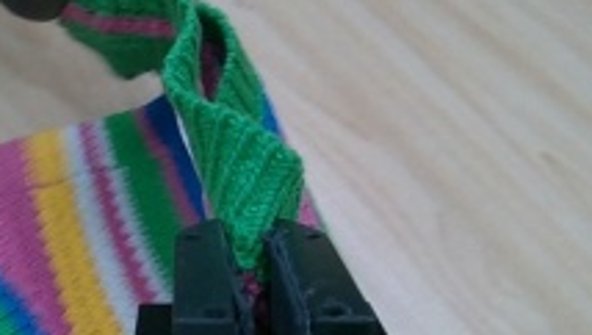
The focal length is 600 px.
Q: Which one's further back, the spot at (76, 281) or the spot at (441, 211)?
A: spot at (441, 211)
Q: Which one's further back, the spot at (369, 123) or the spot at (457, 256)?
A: spot at (369, 123)
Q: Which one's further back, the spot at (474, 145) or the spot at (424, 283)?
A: spot at (474, 145)
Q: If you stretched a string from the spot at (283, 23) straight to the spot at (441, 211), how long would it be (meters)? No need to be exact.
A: 0.13
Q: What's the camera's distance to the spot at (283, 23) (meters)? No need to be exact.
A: 0.31
